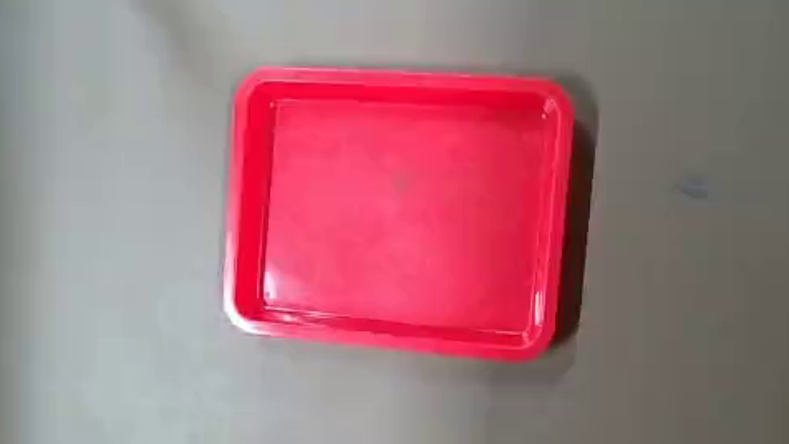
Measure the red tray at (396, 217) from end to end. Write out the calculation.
Actual span ~ 32.9 cm
Opposite edges: (229, 198), (562, 222)
Apparent span = sqrt((562 - 229)**2 + (222 - 198)**2) = 334 px
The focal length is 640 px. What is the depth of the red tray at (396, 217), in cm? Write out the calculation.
Depth = focal length * actual span / apparent span = 640 * 32.9 / 334 = 63.0 cm
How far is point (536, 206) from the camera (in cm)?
62.6
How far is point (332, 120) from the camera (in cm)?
65.0
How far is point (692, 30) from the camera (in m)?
0.60
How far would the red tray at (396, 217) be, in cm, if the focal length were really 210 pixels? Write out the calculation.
Depth = focal length * actual span / apparent span = 210 * 32.9 / 334 = 20.7 cm
